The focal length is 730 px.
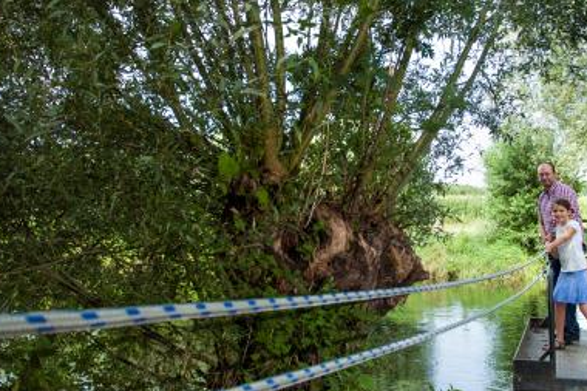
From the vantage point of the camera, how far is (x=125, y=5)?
401cm

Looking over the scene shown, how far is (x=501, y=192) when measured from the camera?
26710 mm

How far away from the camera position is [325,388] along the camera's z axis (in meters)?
4.30

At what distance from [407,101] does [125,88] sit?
2594mm

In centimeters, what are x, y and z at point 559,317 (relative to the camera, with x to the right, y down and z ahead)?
(296, 136, 797)

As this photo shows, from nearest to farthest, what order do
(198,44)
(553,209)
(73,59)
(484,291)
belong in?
1. (73,59)
2. (198,44)
3. (553,209)
4. (484,291)

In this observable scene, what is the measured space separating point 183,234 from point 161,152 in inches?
16.9

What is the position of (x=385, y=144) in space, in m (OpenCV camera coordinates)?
(0.64, -0.35, 5.03)

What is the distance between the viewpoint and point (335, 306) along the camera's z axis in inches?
171

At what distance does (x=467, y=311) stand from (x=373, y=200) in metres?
10.8

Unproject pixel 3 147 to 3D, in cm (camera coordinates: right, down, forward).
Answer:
(-111, -19, 293)

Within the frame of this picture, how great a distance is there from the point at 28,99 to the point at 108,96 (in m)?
0.62

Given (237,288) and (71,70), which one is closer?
(71,70)

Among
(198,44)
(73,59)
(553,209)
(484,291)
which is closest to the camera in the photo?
(73,59)

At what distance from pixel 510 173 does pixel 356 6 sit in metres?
23.0

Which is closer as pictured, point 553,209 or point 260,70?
point 260,70

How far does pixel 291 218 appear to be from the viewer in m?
4.33

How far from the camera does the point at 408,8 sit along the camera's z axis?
4.88 m

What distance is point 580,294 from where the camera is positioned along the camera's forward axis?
734cm

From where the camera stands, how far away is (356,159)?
16.4 ft

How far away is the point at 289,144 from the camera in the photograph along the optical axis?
4721mm

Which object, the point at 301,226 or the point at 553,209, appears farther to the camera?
the point at 553,209

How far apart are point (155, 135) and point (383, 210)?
6.78 ft
